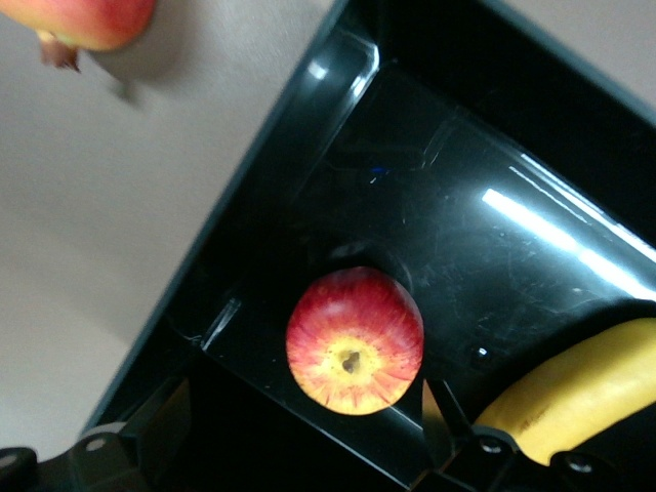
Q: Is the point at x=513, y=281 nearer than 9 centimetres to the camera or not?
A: no
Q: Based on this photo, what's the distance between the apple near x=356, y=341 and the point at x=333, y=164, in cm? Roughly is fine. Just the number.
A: 10
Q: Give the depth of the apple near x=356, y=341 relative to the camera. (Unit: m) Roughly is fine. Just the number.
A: 0.18
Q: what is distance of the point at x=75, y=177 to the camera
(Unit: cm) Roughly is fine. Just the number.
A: 26
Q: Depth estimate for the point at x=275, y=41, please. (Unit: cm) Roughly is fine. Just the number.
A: 22
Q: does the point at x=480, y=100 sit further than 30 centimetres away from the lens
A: no
